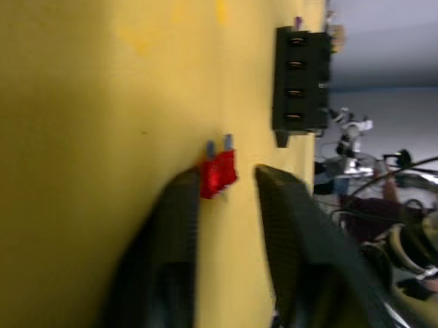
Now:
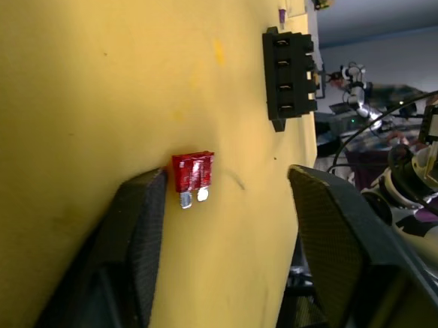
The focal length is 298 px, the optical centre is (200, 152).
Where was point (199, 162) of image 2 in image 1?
moved
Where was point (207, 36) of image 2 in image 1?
out of view
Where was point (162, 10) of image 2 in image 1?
out of view
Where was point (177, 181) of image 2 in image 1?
moved
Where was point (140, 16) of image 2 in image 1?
out of view
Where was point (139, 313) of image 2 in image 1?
on the gripper
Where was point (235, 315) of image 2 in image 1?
out of view
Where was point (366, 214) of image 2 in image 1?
on the gripper
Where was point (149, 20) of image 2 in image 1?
out of view
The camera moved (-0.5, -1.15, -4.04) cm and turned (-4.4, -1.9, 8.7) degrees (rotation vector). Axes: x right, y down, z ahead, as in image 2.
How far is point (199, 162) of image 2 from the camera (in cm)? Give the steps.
Match in image 1: it moved, so can't triangulate
Depth ≈ 10.3 cm
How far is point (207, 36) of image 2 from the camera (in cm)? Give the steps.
Match in image 1: out of view, so can't triangulate
Depth ≈ 12.9 cm
